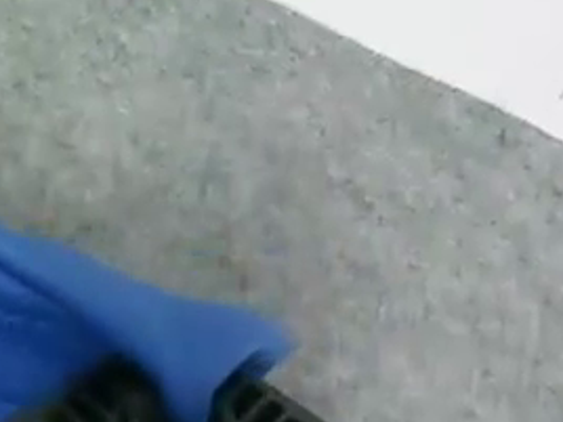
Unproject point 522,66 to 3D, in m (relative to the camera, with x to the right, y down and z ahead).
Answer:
(0.099, -0.060, 0.393)

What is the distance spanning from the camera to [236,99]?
12.73 inches

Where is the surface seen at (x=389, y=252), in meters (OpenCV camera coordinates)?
(0.038, 0.015, 0.336)

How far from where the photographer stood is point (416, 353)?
325 millimetres

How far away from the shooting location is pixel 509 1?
363mm

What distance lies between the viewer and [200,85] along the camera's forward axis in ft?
1.041

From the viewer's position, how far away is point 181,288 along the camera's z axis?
11.18 inches

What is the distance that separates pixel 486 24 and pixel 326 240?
0.117 m

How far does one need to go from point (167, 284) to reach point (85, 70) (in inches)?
2.85

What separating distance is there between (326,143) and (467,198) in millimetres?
66

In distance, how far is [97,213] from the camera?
277 mm

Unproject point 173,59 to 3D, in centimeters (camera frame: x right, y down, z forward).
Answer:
(-3.6, -5.1, 31.5)

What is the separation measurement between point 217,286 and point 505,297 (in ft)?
0.409

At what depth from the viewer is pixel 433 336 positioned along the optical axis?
0.332 m

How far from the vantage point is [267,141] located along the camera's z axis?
32.4cm

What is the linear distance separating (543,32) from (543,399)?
5.60 inches

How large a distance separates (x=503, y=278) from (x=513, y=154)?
6.0 cm

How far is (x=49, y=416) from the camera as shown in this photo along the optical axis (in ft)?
0.362
